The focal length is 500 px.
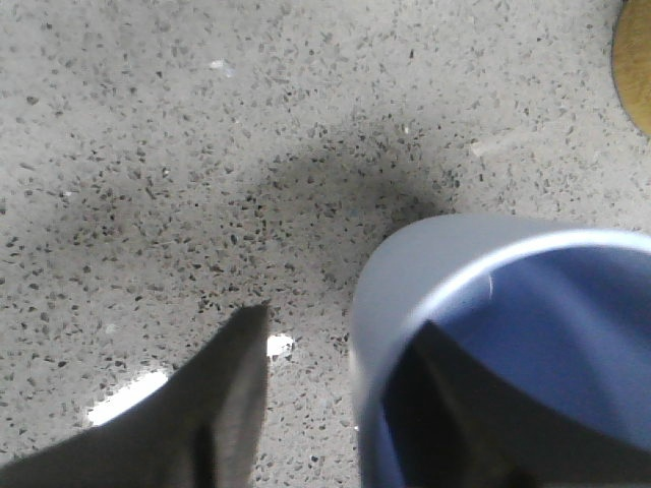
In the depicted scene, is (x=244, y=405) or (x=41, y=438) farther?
(x=41, y=438)

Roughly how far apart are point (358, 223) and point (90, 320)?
9.9 centimetres

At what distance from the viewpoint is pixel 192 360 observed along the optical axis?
0.09 metres

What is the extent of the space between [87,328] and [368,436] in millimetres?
105

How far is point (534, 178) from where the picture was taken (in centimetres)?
20.4

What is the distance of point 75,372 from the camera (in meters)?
0.17

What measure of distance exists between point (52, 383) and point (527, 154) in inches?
7.61

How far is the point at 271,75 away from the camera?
179 millimetres

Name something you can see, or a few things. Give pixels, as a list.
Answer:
- bamboo holder (637, 60)

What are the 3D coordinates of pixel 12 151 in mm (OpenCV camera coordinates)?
(-101, -22, 162)

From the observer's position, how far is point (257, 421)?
4.17 inches

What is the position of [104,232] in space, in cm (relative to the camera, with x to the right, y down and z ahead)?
(-7.5, 0.4, 16.8)

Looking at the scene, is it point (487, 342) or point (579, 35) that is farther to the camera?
point (579, 35)

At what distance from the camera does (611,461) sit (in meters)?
0.06

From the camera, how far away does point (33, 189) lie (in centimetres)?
16.3

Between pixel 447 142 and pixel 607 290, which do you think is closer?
pixel 607 290

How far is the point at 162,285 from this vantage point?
17.3 cm
